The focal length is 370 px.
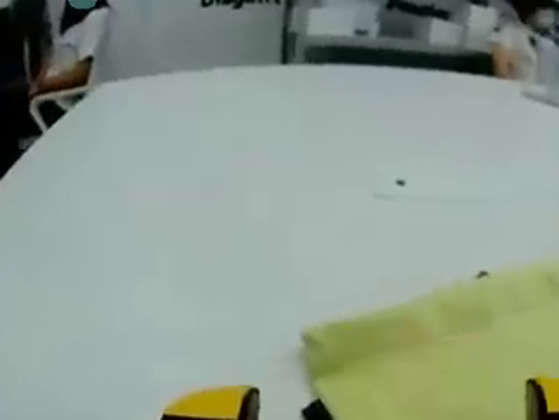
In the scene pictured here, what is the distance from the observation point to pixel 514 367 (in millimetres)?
153

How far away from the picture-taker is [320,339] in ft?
0.565

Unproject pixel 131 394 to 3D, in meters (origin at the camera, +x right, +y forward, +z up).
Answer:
(-0.084, 0.166, -0.092)

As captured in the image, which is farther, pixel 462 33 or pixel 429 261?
pixel 462 33

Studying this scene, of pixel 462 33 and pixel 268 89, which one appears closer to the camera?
pixel 268 89

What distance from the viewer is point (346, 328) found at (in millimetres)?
175

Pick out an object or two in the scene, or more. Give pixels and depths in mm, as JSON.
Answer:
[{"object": "table", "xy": [172, 202], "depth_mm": 321}]

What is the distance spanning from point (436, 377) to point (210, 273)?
0.154m

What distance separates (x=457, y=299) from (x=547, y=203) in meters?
0.201

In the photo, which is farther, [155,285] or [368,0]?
[368,0]

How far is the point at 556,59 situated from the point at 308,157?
1171 mm

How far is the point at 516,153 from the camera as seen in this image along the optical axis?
41.0cm

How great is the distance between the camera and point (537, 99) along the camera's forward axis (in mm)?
704

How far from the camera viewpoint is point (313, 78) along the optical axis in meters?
0.714

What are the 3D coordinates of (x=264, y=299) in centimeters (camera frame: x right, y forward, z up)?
(-1.0, 22.2, -5.4)

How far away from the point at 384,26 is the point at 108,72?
1889 mm

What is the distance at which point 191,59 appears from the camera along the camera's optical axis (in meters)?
2.261

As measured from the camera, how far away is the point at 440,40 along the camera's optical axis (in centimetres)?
193.5
